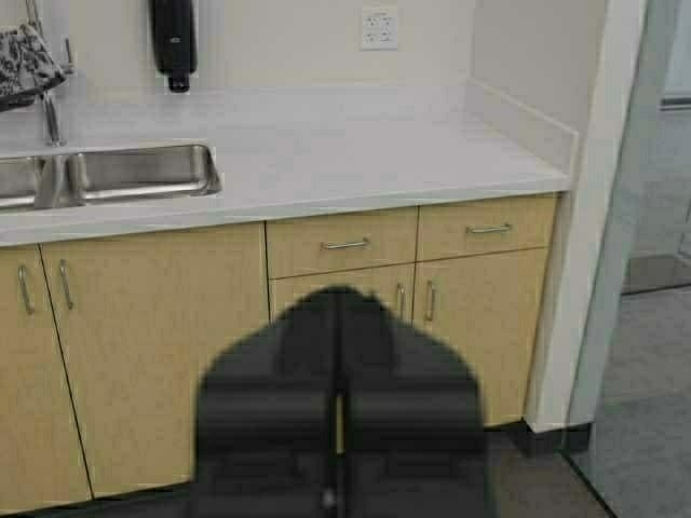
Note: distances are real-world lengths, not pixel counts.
Input: I want to know how far the point at 483,205 is from the point at 516,268.
Output: roughly 0.2 metres
Input: From the camera, how far is the point at 516,268?
Output: roughly 1.6 metres
Input: how far away is the point at 483,205 from the camera in this shot
Output: roughly 1.5 metres
Input: I want to know how far the point at 21,472 is from the camera.
Output: roughly 1.6 metres
Input: For this image, determine the depth of the point at 172,272.
Output: roughly 1.4 metres
Input: The point at 511,119 — depth?
Output: roughly 1.7 metres
